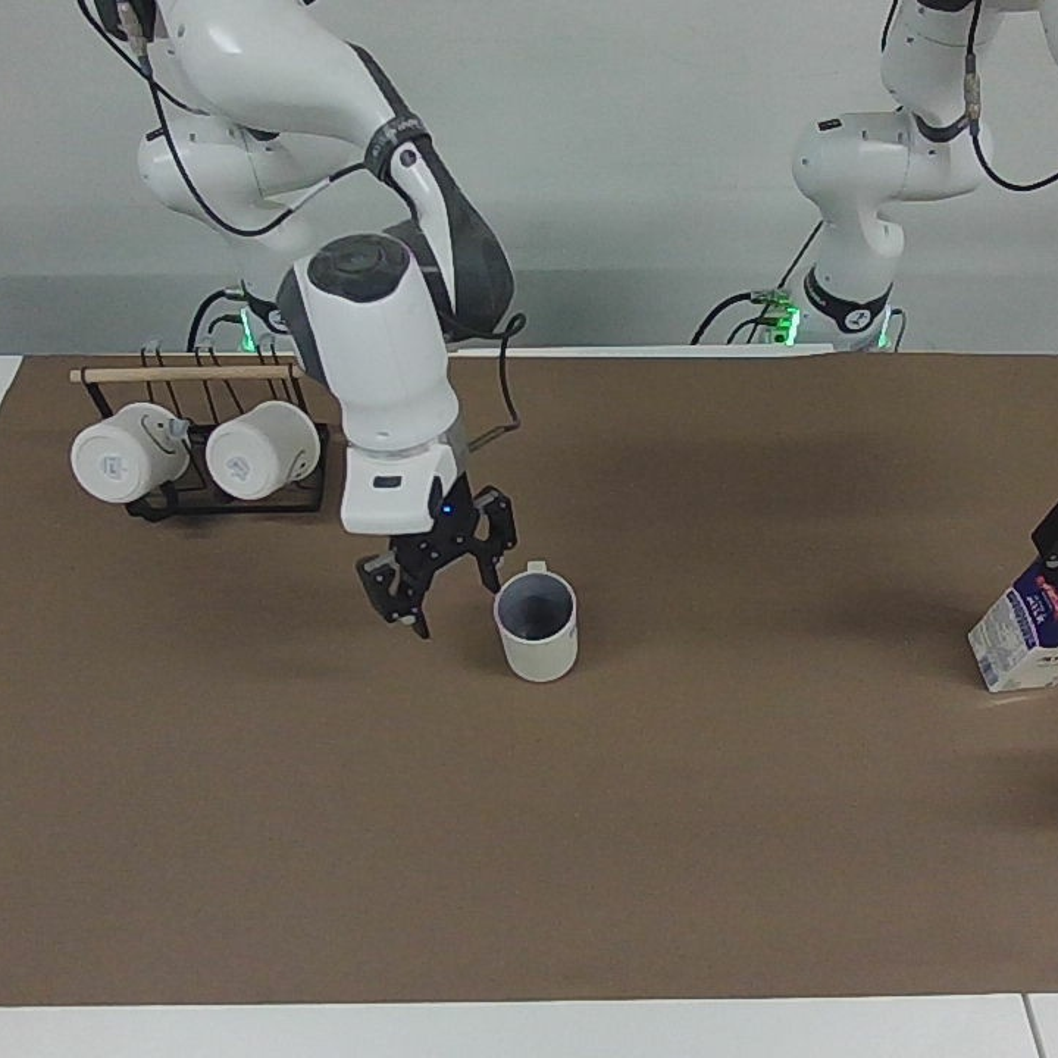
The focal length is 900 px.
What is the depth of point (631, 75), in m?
1.56
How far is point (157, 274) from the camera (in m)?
1.86
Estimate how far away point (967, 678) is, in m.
0.97
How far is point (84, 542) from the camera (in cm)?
104.8
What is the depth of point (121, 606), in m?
1.00
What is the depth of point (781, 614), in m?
1.01
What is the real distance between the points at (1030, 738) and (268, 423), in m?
0.86
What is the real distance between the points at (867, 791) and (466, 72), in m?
1.32
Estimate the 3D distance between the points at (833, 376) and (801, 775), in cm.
57.1
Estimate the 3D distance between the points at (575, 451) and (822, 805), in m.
0.52
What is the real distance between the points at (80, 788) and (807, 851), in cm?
70.7
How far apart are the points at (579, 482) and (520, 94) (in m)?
0.85
